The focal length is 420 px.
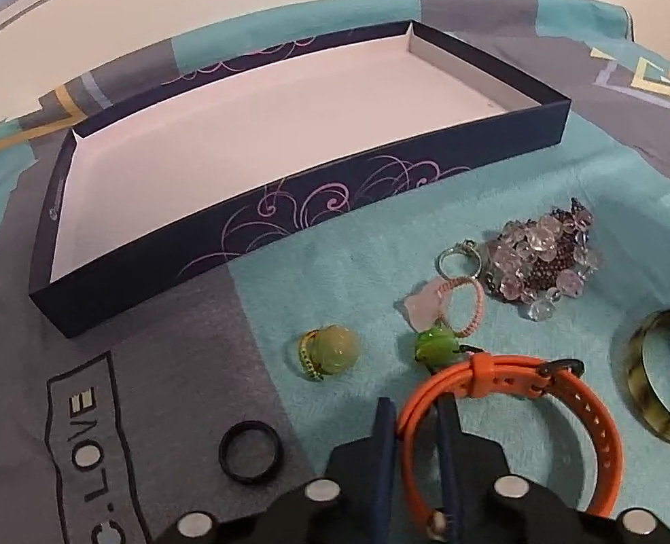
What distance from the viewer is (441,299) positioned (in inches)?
6.17

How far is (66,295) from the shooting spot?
0.507ft

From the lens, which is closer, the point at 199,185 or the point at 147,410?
the point at 147,410

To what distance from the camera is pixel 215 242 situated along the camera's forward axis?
0.573 ft

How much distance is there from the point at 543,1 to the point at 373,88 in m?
0.336

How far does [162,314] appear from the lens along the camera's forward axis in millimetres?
170

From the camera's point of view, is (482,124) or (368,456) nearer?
(368,456)

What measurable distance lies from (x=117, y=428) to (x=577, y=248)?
0.666 feet

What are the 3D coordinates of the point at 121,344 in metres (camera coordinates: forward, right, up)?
(0.162, -0.093, -0.029)

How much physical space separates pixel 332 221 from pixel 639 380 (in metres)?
0.147

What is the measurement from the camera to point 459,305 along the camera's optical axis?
155 millimetres

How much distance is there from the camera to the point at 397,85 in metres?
0.286

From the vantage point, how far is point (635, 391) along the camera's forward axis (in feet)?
0.383

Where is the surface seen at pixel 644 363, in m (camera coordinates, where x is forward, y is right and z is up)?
(0.125, 0.117, -0.034)

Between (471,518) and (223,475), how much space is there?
0.283 feet

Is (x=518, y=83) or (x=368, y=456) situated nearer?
(x=368, y=456)

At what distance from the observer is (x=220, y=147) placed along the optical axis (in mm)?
250

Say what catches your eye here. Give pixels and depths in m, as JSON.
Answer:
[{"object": "empty box", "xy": [301, 191], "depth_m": 0.175}, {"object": "orange watch strap", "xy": [586, 409], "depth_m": 0.109}]
